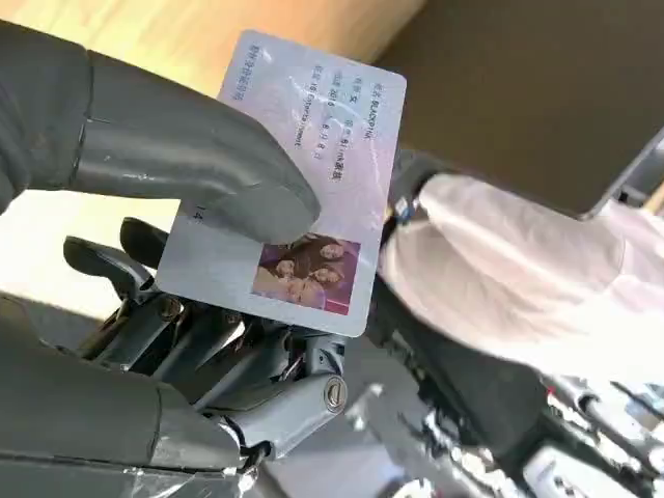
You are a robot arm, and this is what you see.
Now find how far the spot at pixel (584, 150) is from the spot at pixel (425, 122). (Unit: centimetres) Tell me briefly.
Between the spot at pixel (425, 122) and the spot at pixel (584, 150), the distance is 11.7 centimetres.
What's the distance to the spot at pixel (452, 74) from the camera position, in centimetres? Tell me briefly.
Looking through the camera, the spot at pixel (452, 74) is about 35.0 centimetres away.
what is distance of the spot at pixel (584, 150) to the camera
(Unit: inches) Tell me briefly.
The estimated depth of the spot at pixel (584, 150) from the camera is 10.1 inches.
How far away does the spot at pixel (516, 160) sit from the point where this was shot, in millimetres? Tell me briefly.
The spot at pixel (516, 160) is at a depth of 279 millimetres.
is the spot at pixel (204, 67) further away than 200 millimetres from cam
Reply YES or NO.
YES
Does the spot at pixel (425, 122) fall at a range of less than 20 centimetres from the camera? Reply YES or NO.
NO
